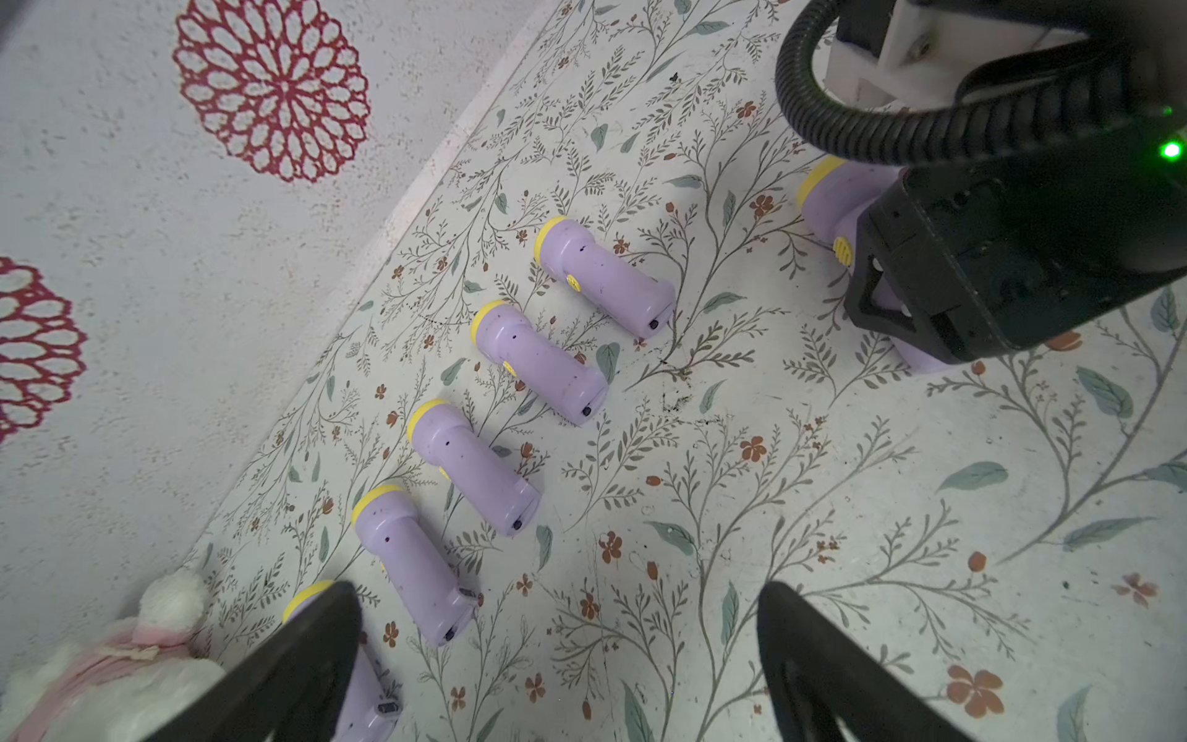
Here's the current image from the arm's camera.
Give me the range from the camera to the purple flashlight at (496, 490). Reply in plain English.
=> It's 29.0 centimetres away.
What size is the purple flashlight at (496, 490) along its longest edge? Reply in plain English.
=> About 12.5 centimetres, I think.
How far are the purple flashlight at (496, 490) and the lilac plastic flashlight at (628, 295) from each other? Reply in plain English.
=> Somewhere around 15.6 centimetres.
